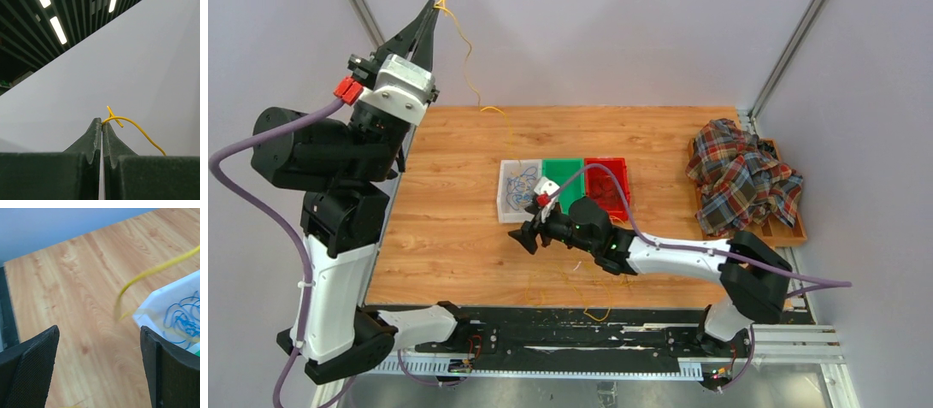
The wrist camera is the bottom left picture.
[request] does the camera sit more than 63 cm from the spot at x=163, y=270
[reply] no
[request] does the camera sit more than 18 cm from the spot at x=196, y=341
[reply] yes
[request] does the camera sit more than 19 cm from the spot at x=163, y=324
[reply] yes
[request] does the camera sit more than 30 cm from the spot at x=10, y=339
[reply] yes
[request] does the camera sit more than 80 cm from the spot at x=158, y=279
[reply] no
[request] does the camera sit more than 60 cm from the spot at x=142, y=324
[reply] no
